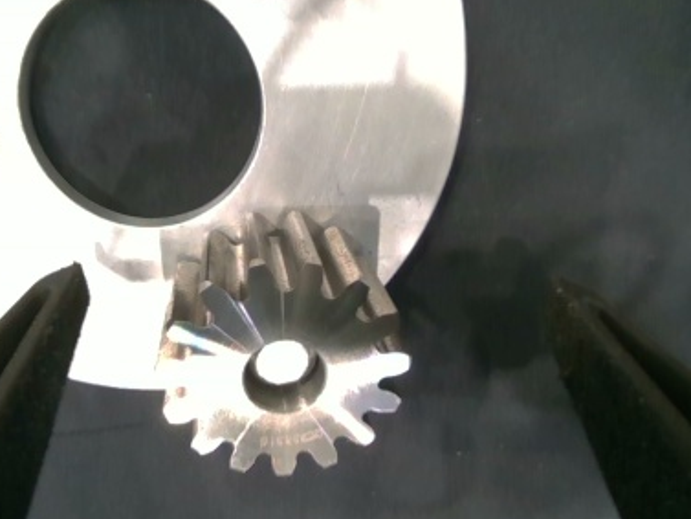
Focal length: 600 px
<question>how wide the blunt-toothed gear at column 279, row 353 is, in centimetres? Return JSON.</question>
<answer>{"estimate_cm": 4.4}</answer>
